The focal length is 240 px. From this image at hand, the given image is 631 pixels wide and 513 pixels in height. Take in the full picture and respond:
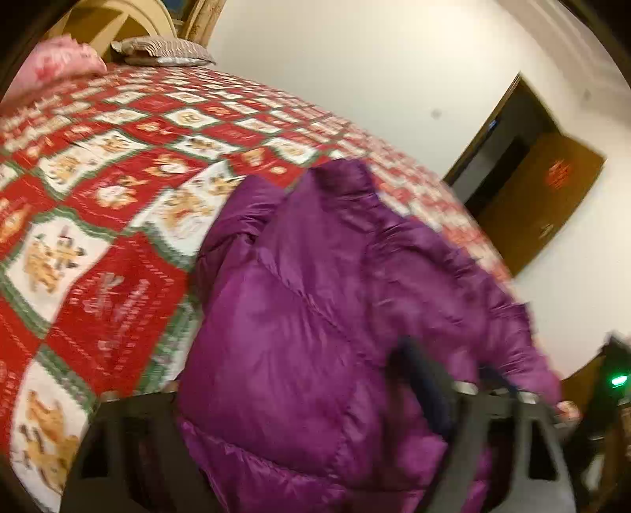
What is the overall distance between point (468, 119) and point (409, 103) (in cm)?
55.1

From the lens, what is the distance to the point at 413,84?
135.8cm

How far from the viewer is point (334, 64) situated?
1.316 metres

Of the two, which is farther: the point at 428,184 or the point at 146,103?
the point at 428,184

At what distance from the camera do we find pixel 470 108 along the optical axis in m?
1.389

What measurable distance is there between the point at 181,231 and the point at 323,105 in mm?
1887

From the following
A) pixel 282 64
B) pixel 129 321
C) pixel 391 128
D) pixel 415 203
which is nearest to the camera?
pixel 129 321

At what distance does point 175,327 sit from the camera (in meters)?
0.115

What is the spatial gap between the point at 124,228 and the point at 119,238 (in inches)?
0.46

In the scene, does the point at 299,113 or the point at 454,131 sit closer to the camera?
the point at 299,113

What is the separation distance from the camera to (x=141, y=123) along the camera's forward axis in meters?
0.236

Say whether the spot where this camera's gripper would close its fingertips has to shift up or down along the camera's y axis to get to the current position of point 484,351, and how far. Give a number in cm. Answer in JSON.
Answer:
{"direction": "down", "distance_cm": 3.7}

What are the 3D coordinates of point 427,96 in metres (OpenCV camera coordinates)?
(0.863, -1.394, 1.407)

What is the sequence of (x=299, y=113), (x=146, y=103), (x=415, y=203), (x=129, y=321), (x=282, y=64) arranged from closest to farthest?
1. (x=129, y=321)
2. (x=146, y=103)
3. (x=415, y=203)
4. (x=299, y=113)
5. (x=282, y=64)

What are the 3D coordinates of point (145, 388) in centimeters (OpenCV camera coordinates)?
(-8.3, 5.5, 8.7)

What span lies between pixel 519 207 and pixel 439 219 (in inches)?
83.86

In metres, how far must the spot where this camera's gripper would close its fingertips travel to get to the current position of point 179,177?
0.196

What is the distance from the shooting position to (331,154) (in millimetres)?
424

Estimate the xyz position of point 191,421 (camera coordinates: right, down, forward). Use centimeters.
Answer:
(-4.6, 5.4, 6.9)

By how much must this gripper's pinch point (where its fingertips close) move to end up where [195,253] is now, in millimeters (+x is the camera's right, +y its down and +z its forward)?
(-82, -48, 20)

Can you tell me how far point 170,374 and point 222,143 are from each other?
0.294m

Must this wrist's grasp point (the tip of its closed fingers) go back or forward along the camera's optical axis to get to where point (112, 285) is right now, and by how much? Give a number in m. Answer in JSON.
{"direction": "back", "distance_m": 0.028}

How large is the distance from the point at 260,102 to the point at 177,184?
531mm

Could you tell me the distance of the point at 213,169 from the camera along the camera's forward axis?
0.749 ft

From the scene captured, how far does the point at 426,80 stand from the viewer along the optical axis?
1315 millimetres

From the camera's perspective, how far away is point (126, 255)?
4.70 inches

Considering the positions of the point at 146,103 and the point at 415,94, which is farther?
the point at 415,94
